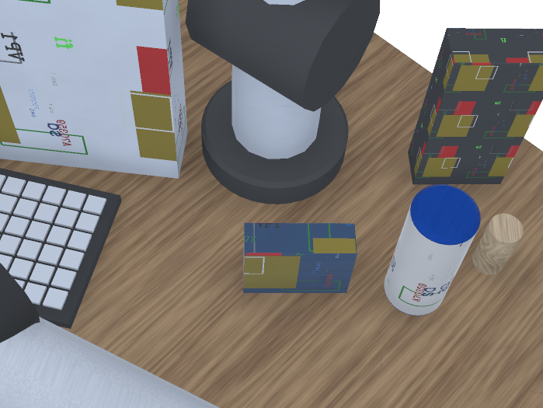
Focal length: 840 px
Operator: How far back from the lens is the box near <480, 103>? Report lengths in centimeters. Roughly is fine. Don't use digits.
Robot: Sixty-nine centimetres
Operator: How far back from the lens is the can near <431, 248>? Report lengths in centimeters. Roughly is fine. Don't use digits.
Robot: Sixty-two centimetres
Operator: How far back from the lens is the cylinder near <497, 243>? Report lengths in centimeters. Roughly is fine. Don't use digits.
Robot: Seventy centimetres
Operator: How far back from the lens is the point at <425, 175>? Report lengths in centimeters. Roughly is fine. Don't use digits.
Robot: Seventy-eight centimetres
